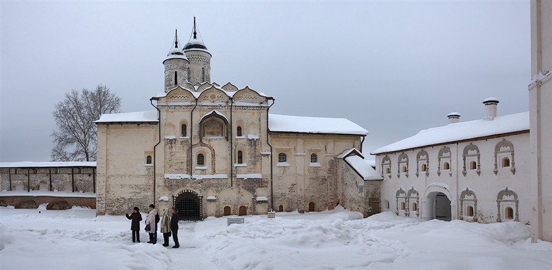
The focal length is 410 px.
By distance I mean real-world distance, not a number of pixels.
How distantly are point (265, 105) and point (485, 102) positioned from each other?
13447 mm

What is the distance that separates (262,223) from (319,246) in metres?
5.30

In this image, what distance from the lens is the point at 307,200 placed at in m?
29.3

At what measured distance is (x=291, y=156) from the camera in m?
29.3

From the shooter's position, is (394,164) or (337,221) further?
(394,164)

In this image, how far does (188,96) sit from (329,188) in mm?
11793

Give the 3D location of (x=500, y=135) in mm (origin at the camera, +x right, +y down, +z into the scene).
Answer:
(10006, 14, 18375)

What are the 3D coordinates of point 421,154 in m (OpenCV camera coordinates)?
(8.36, 1.15, 23.78)

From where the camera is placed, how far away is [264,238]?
1453cm

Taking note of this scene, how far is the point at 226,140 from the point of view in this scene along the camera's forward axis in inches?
1083

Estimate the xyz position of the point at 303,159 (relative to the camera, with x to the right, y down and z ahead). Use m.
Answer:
(1.94, 1.72, 29.38)

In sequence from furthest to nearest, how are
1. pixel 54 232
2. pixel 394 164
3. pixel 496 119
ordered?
pixel 394 164
pixel 496 119
pixel 54 232

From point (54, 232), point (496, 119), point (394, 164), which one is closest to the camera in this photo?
point (54, 232)

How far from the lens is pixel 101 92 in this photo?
1394 inches

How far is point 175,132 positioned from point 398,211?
49.3ft

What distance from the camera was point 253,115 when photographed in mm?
28141

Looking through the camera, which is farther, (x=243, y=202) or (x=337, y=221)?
(x=243, y=202)

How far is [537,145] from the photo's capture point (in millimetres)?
12438

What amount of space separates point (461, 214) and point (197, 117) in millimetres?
16705

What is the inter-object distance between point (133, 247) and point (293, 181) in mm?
19113

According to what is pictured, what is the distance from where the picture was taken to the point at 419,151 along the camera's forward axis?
78.3 feet

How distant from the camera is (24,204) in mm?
31516

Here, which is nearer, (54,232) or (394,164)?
(54,232)
